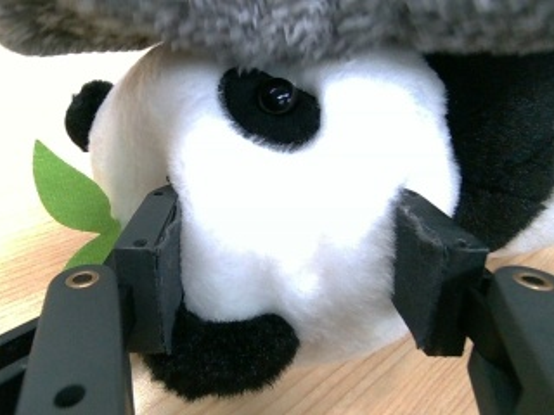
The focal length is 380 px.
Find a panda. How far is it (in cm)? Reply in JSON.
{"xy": [289, 147], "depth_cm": 7.8}
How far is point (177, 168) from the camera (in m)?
0.08
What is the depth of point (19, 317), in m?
0.14
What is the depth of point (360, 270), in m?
0.08
